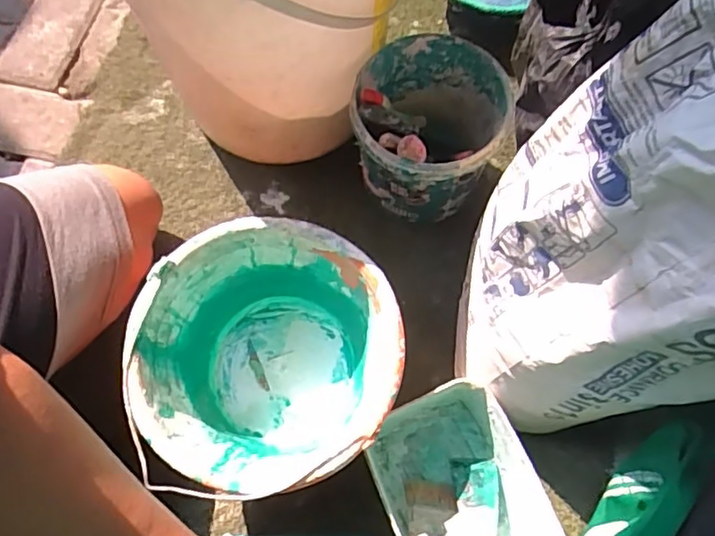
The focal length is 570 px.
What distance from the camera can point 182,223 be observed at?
0.712m

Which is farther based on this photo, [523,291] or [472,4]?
[472,4]

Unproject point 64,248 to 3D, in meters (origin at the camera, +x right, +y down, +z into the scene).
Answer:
(-0.266, -0.018, 0.516)

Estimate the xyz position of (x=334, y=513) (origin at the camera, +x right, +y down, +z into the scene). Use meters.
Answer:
(-0.025, 0.261, 0.605)

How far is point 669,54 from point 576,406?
28.9 cm

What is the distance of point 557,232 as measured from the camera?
405 millimetres

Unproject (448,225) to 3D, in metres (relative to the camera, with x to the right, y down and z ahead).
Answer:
(0.113, -0.053, 0.704)

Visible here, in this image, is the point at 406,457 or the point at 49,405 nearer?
the point at 49,405

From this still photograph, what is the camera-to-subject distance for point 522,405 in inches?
21.31

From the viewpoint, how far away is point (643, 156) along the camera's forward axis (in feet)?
1.075

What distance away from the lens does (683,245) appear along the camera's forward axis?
0.338 metres

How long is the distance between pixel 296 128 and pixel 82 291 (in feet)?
0.946

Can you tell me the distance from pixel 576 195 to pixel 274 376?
39.7cm

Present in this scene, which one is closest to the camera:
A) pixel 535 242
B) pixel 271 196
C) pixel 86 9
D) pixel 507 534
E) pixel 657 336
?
pixel 657 336

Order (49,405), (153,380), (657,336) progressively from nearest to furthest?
(49,405), (657,336), (153,380)

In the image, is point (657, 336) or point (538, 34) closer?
point (657, 336)

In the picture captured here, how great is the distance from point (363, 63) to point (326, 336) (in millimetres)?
306

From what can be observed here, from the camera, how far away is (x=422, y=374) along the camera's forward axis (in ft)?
2.209

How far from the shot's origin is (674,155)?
12.21 inches

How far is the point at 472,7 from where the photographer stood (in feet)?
2.469

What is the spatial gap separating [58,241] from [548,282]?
42.6cm

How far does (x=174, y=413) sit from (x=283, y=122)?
0.328m

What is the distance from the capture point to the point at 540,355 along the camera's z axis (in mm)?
458
